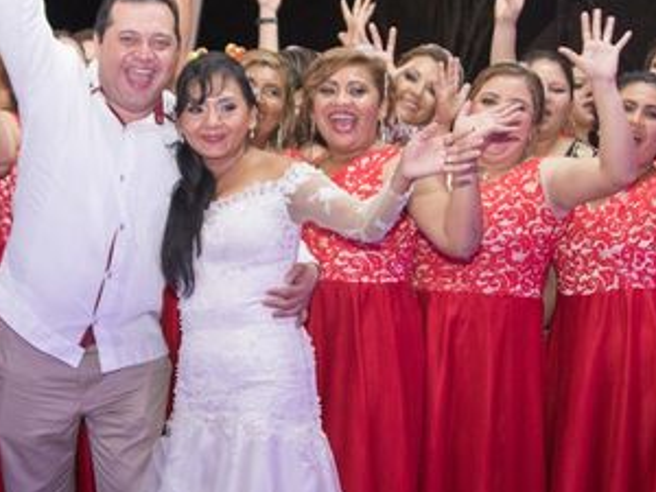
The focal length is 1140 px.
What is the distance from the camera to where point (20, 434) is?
2.90m

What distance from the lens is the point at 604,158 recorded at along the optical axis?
114 inches

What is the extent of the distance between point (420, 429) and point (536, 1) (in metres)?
7.88

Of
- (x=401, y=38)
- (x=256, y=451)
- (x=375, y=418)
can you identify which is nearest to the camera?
(x=256, y=451)

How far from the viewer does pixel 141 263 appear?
9.30ft

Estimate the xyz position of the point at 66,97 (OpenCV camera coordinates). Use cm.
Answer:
(-65, -37, 279)

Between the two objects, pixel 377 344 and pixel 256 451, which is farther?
pixel 377 344

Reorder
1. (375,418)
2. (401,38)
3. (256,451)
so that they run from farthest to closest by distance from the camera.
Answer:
(401,38) > (375,418) > (256,451)

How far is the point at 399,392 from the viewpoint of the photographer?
2999 millimetres

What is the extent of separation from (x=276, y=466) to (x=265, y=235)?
1.71 feet

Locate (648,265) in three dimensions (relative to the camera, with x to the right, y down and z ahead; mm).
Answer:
(865, 54, 3216)

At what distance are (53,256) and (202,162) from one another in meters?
0.44

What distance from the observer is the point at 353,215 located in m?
2.51

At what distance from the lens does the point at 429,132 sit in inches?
97.6

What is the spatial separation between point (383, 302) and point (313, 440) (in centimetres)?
56

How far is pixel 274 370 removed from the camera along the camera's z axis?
2588 mm

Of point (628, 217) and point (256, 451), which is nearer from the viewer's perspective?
point (256, 451)

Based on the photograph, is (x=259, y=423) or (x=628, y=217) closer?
(x=259, y=423)

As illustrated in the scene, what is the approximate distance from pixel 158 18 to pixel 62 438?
111 centimetres

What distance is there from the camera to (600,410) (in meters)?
3.18

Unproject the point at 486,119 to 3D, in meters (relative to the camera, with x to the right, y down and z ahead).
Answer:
(0.34, -0.28, 2.55)

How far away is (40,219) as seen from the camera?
281 centimetres

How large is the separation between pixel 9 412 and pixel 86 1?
6.42 meters
